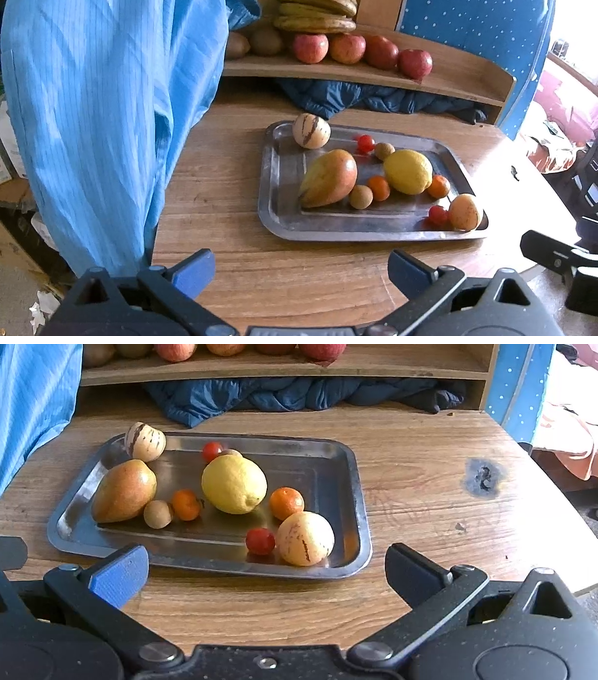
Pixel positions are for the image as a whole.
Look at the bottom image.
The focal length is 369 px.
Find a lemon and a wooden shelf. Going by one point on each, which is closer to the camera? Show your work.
Lemon: at (234, 484), depth ≈ 31.7 cm
Wooden shelf: at (409, 364), depth ≈ 49.5 cm
Depths: 31.7 < 49.5
Closer to the camera: lemon
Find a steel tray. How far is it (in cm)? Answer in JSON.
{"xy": [342, 561], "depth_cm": 29.2}
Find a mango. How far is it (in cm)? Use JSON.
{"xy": [124, 489], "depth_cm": 31.3}
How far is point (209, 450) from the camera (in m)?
0.41
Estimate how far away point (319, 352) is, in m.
0.48
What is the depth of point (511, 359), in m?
0.53
